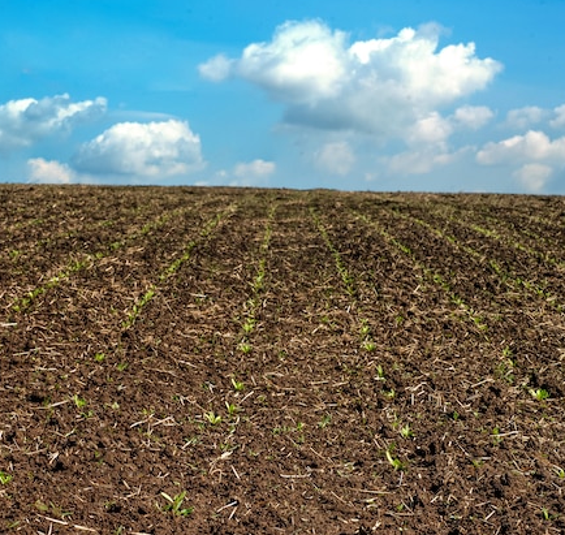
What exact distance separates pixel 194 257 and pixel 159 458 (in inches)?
268

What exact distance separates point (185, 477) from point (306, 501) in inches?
41.2

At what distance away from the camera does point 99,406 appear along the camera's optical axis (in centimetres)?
760

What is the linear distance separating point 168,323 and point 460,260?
6.25 metres

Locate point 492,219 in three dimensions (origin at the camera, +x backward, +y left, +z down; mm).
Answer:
(-19433, -5170, -1187)

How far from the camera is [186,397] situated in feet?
25.9

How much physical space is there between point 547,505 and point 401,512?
1.28 m

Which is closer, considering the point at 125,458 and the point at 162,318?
the point at 125,458

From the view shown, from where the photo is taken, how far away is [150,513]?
6000 mm

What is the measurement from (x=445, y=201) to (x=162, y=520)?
751 inches

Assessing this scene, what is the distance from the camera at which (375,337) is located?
9875 mm

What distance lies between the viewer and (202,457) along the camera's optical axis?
684 cm

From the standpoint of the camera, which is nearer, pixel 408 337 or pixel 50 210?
pixel 408 337

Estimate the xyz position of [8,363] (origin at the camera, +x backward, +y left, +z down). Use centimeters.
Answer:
(-847, 305, 107)

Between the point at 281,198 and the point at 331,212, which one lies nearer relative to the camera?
the point at 331,212

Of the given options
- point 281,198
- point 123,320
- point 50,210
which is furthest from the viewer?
point 281,198

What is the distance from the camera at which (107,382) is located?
8.13 meters

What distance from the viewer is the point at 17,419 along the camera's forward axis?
7.31 metres

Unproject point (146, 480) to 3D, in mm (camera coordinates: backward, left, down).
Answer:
(-6448, 1142, 1794)

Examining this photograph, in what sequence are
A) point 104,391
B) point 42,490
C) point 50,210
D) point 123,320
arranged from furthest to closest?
1. point 50,210
2. point 123,320
3. point 104,391
4. point 42,490

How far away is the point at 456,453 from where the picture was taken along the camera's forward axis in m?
7.26

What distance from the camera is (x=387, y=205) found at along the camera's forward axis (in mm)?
22024

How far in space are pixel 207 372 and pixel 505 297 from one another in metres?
5.38
